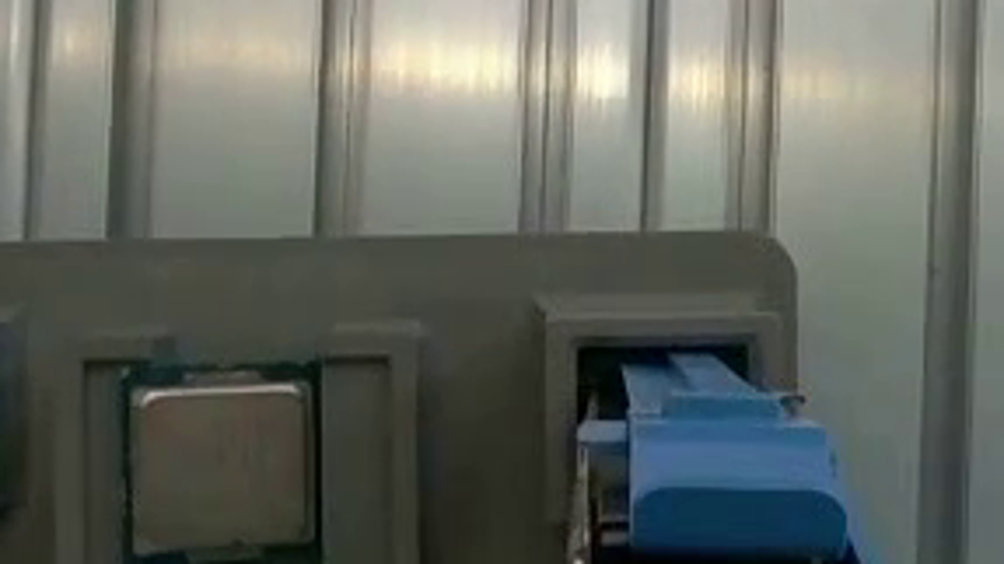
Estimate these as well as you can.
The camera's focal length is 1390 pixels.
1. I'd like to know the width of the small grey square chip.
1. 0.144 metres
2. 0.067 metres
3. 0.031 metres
3. 0.031 metres
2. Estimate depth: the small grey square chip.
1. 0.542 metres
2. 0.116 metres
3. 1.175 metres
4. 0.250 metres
4. 0.250 metres
